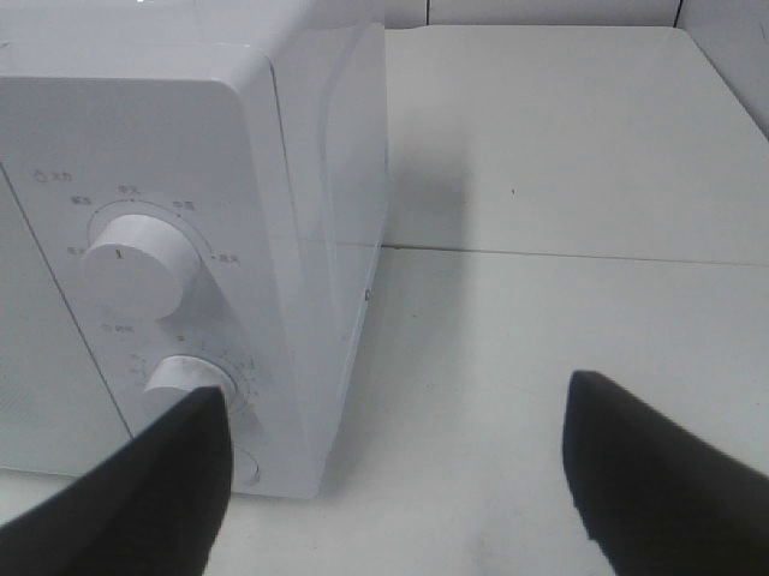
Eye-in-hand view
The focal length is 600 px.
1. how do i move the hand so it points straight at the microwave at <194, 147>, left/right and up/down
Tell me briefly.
That's 6cm left and 4cm up.
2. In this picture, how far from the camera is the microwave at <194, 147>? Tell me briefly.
The microwave at <194, 147> sits about 20cm away.
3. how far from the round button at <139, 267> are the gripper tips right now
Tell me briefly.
Estimated at 13cm.
